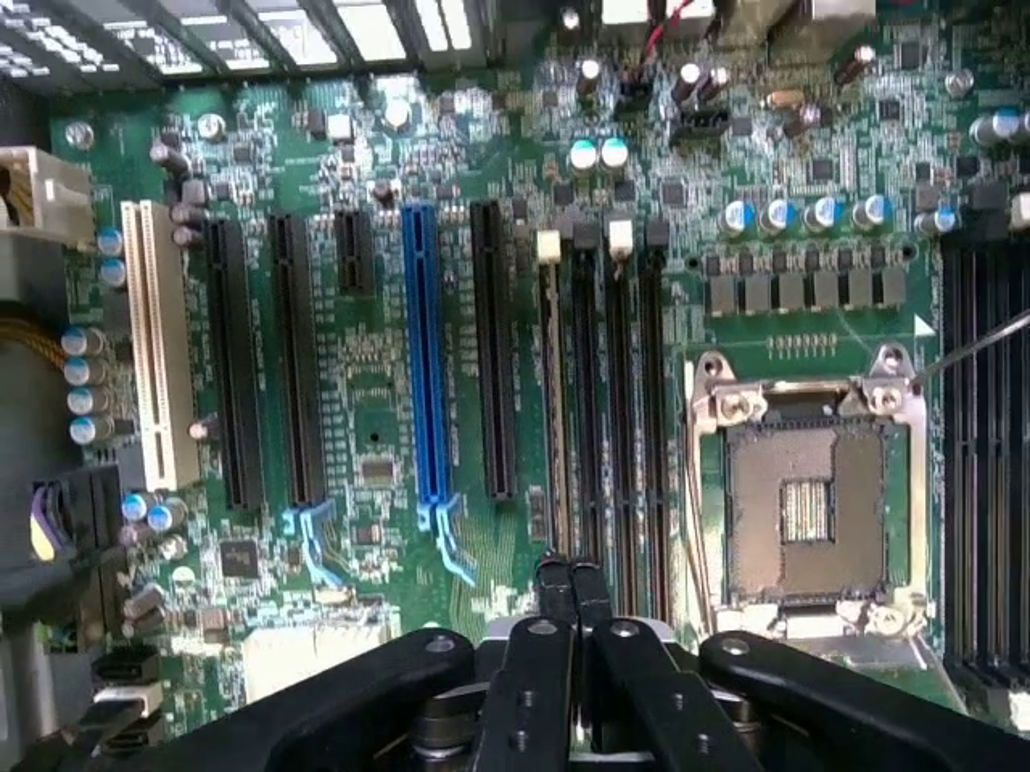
Prompt: Judging by the image, how wide do you think the empty processor socket @ x=807, y=499 is?
Response: Around 4.9 cm

Prompt: How far is the green motherboard @ x=379, y=402 from me, looking through this camera?
Response: Around 20.1 cm

